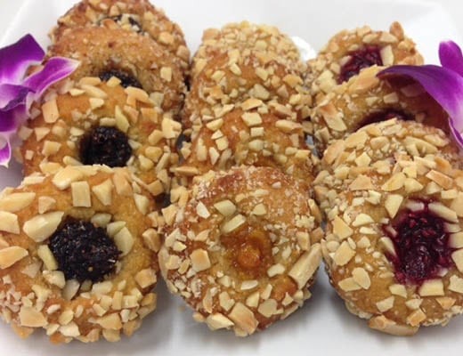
Straight-line distance, the jam-filled indentation located at (84, 251) to the raspberry jam filling located at (418, 245): 131 millimeters.
The cookie with red jam located at (373, 107) lies at roughly 418 millimeters from the camera.
The surface at (19, 169) sits 427 millimeters from the camera.
The estimated depth of the golden brown cookie dough located at (243, 247) from the camera is 376 millimeters.
The camera sees the jam-filled indentation located at (84, 251) at a depth of 365 millimeters.
The picture puts the raspberry jam filling located at (418, 245) at a depth of 369 millimeters.
Measured from the camera, the farther of the orchid petal located at (50, 75) and the surface at (434, 26) is the surface at (434, 26).
Along the camera's viewing axis, the surface at (219, 298) is 374 millimeters out.
